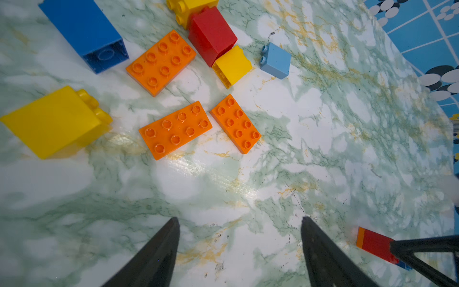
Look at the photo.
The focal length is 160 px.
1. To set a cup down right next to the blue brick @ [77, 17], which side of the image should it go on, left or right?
left
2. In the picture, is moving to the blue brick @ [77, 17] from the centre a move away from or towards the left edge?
towards
